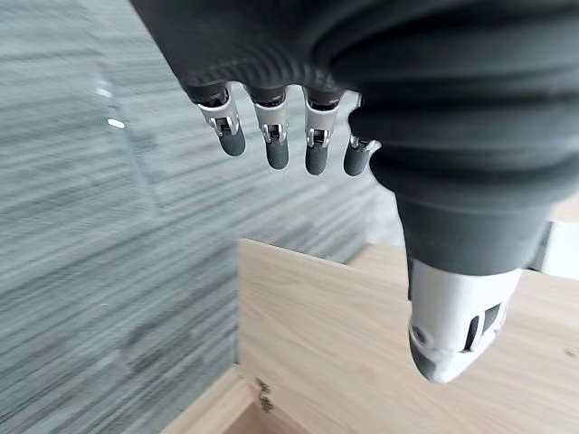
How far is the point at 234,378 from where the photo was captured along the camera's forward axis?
79.3cm

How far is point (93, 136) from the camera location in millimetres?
517

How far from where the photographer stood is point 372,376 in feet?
1.63

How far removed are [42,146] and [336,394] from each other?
68.8 cm

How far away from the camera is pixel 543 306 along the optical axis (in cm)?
33.6

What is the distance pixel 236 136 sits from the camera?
170 millimetres

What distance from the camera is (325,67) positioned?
6.3cm

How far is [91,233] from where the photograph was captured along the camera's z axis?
0.53 m

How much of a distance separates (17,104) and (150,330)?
0.48 metres

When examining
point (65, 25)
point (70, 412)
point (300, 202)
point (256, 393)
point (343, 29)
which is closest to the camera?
point (343, 29)

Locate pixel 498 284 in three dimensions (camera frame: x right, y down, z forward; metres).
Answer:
(0.045, 0.011, 0.063)

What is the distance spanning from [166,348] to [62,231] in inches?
13.51

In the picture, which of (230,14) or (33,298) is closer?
(230,14)

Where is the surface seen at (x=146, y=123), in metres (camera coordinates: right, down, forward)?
(-0.303, -0.223, 0.577)

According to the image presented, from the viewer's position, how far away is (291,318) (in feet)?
2.03

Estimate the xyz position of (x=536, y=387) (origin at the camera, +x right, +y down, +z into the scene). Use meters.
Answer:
(0.288, 0.185, 0.336)

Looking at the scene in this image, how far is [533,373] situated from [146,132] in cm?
73.8

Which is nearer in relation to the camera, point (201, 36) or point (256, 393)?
point (201, 36)

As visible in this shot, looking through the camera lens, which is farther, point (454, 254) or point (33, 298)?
point (33, 298)

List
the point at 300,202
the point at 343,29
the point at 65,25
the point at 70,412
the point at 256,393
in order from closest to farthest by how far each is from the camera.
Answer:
1. the point at 343,29
2. the point at 65,25
3. the point at 70,412
4. the point at 256,393
5. the point at 300,202

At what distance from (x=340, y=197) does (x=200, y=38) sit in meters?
1.06

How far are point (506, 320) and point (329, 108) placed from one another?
0.36 metres

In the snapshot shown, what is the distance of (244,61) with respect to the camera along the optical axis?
7.2cm
